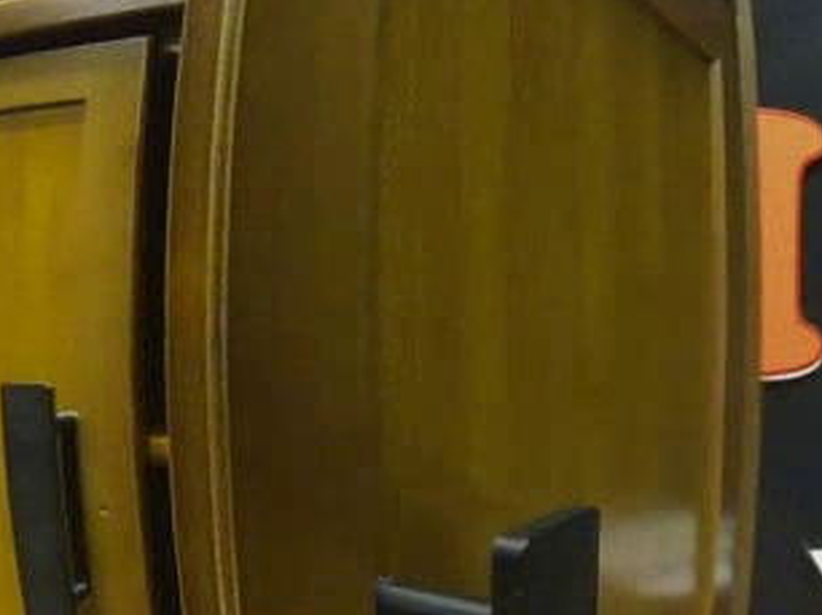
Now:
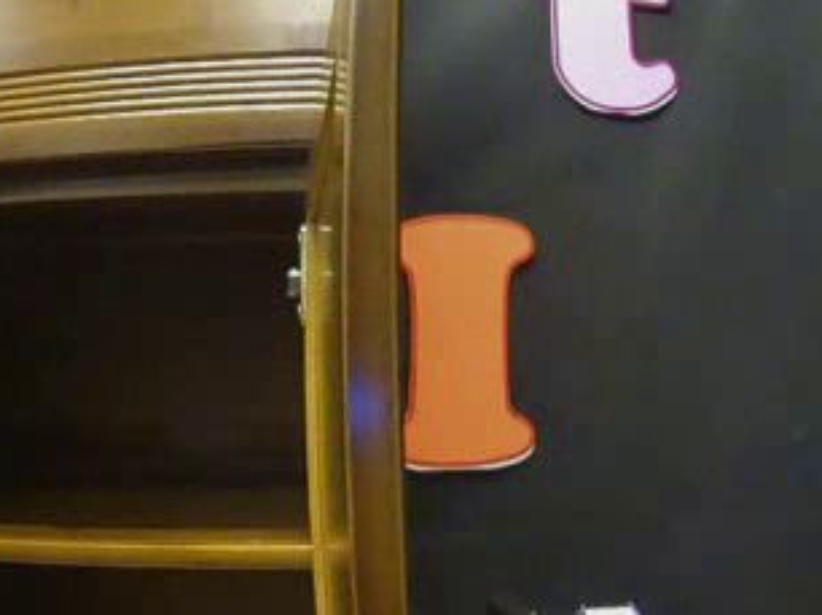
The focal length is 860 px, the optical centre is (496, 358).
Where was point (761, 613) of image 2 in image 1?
out of view
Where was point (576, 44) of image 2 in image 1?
out of view
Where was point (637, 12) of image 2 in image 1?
out of view
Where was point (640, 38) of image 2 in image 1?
out of view
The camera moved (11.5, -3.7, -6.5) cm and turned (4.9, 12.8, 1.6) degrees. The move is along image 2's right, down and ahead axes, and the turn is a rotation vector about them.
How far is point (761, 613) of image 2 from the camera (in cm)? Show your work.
Same point in image 1: out of view, so can't triangulate
Depth ≈ 99.3 cm
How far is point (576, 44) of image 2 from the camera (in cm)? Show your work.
Same point in image 1: out of view, so can't triangulate
Depth ≈ 103.1 cm
